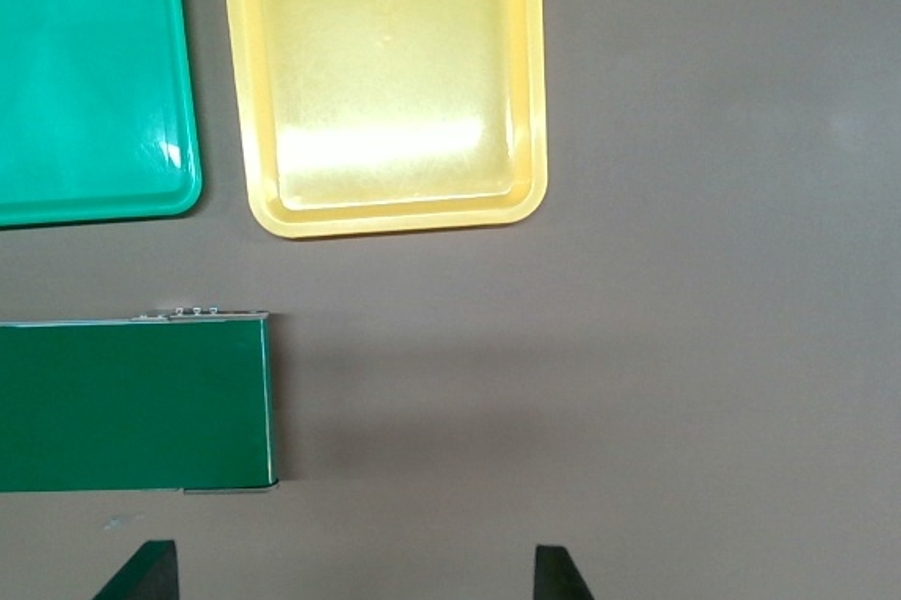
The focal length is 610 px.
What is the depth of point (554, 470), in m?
0.611
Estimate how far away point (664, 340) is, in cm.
59.0
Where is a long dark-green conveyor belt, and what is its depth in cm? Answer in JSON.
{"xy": [74, 407], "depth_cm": 52.2}
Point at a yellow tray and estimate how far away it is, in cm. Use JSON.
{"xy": [384, 95], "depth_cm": 54.7}
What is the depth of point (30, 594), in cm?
62.4
